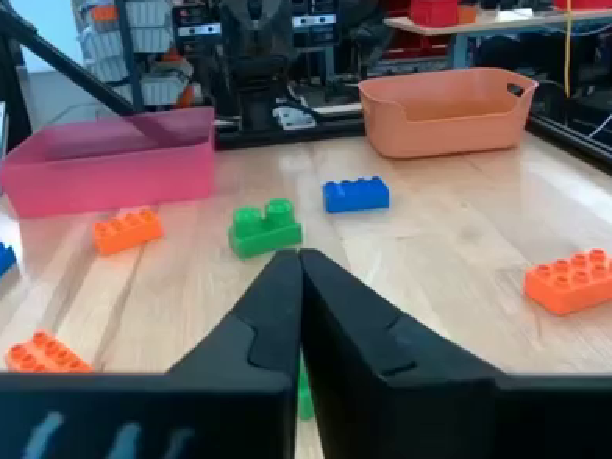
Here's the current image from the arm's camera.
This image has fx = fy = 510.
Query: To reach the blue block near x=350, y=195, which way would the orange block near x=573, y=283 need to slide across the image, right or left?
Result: left
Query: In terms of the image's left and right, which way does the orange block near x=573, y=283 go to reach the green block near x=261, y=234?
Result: left
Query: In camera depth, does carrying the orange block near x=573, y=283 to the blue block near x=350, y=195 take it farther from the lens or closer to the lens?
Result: farther
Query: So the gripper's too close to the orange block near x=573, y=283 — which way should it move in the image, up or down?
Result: up
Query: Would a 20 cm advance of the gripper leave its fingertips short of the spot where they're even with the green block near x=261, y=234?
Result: Yep
